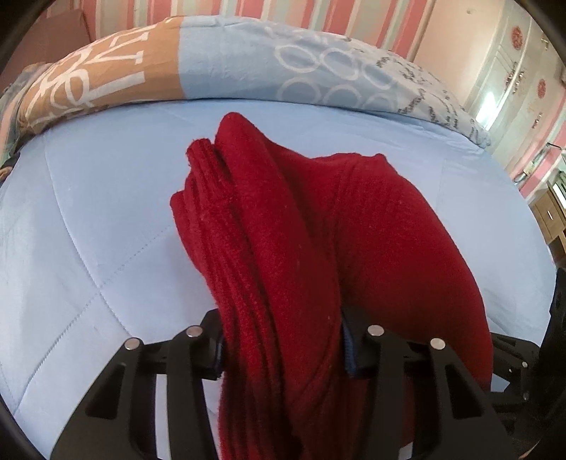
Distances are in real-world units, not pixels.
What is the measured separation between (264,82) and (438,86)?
0.827 meters

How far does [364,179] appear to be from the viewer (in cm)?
14.3

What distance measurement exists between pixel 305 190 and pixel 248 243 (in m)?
0.051

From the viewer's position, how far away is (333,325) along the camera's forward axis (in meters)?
0.080

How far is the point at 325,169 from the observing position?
0.139 m

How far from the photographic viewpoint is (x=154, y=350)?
0.064 meters

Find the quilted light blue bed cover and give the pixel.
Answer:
(88, 212)

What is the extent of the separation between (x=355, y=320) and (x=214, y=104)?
1.393 feet

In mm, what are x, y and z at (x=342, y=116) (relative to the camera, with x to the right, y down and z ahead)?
(126, -246, 402)

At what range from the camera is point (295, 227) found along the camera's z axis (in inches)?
3.69

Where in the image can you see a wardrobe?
(513, 81)

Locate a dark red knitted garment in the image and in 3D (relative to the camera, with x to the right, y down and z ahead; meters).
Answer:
[301, 230], at (0.008, -0.001, 0.095)

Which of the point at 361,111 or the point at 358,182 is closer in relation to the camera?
the point at 358,182

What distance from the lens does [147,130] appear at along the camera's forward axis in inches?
11.12

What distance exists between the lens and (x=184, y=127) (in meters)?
0.296

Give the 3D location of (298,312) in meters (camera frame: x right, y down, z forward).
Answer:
(0.006, 0.030, 0.077)

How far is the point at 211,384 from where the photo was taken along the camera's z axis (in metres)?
0.126

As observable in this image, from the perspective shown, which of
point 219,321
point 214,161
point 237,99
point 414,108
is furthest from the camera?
point 414,108

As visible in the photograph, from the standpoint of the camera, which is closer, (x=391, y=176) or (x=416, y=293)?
(x=416, y=293)

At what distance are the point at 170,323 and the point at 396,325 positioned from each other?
0.529 ft
